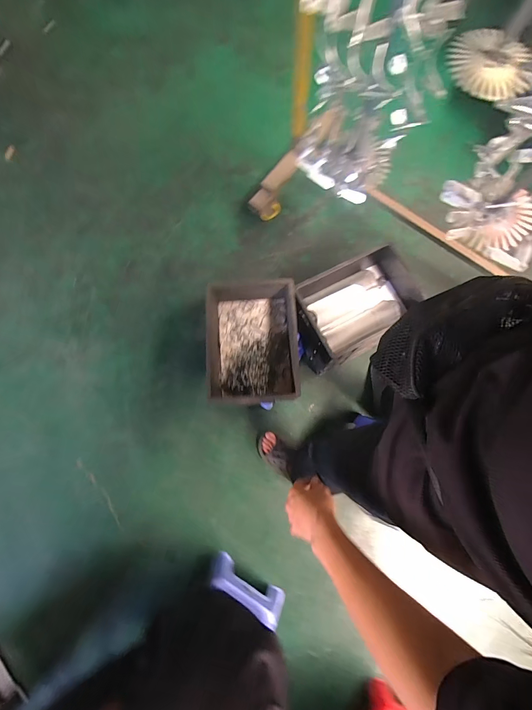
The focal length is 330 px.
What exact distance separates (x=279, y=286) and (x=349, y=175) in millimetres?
335

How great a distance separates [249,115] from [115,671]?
1.957 metres

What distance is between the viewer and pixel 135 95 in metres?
1.398

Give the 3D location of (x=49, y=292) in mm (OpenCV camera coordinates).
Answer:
(-848, -245, 1276)

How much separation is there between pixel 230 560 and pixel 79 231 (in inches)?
57.76

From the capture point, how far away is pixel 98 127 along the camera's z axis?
1.440 meters

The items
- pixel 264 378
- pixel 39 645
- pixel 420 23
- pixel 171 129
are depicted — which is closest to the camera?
pixel 420 23

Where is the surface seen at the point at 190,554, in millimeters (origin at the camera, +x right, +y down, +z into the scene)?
(-257, 676, 1105)

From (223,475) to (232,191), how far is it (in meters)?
1.205

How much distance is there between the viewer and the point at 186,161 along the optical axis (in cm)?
144.6

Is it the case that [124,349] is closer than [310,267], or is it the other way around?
[124,349]

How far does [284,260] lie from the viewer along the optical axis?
1386 millimetres

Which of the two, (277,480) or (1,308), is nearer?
(277,480)

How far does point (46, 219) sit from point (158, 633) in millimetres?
1608

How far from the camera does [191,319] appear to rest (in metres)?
1.305

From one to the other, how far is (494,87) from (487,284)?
0.798 metres

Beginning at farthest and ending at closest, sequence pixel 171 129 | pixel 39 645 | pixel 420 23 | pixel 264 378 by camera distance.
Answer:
pixel 171 129, pixel 39 645, pixel 264 378, pixel 420 23

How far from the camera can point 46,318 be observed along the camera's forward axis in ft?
4.148

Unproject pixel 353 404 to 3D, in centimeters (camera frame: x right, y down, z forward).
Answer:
(32.5, 18.1, 120.2)

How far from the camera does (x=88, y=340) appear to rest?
122.3cm

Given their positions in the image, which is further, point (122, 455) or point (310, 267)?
point (310, 267)

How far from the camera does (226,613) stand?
0.874 m

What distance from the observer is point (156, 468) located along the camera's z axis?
1145 millimetres
